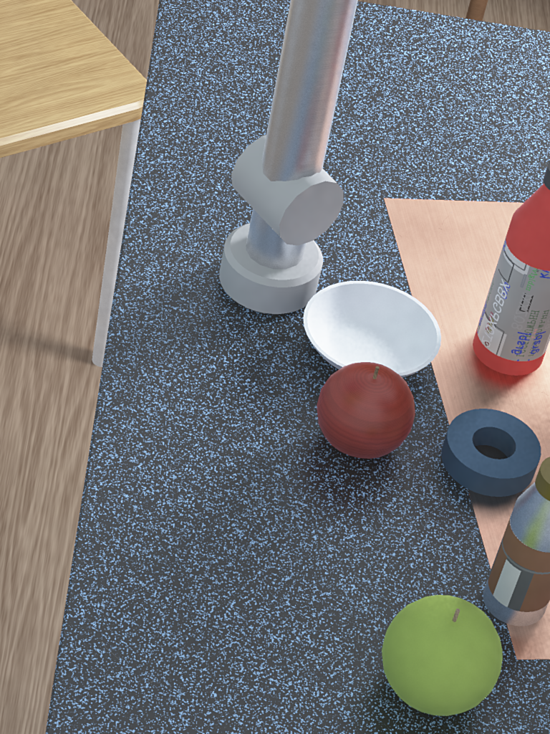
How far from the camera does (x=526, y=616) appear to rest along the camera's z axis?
1270mm

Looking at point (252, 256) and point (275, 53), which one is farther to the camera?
point (275, 53)

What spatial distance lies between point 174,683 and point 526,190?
617 millimetres

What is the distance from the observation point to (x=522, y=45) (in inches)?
70.39

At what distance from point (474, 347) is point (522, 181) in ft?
0.75

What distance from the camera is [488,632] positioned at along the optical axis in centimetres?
118.6

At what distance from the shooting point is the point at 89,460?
1323 millimetres

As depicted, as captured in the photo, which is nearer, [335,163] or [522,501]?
[522,501]

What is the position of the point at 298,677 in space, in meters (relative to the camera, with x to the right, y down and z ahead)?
(0.015, 0.197, 1.217)

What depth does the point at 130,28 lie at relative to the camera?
3.29 metres

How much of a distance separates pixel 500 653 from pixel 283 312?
0.37 metres

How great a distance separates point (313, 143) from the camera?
1.37 metres

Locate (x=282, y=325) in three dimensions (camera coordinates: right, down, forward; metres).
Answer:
(0.006, -0.031, 1.454)

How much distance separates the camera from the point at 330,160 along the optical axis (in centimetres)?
161.3

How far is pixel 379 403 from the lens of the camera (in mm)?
1324

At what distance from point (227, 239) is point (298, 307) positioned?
0.08 meters

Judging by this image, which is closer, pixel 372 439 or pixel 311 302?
pixel 372 439

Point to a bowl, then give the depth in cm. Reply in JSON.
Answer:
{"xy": [372, 327], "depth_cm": 146.3}
